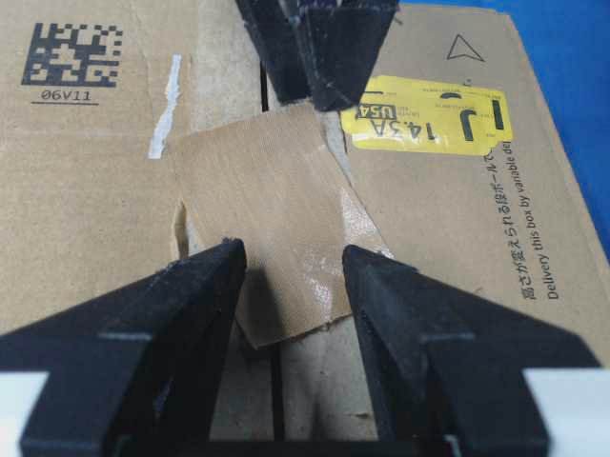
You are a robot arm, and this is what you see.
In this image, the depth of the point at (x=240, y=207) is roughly 18.1 centimetres.
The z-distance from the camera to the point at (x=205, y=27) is 21.7 centimetres.
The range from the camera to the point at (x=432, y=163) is 20.1 centimetres.
